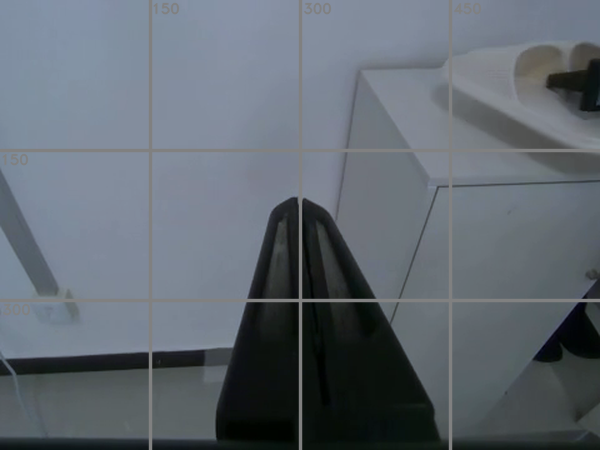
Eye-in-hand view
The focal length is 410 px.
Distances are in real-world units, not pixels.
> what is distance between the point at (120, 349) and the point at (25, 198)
52.5 cm.
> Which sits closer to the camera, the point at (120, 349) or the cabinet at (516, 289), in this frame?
The cabinet at (516, 289).
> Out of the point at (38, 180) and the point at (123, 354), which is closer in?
The point at (38, 180).
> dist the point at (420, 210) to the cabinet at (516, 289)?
21.6 cm.
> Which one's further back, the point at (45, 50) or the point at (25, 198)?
The point at (25, 198).
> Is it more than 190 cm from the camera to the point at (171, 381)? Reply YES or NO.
NO.
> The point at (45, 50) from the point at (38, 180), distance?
24.8 cm.
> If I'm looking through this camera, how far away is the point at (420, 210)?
45.0 cm.
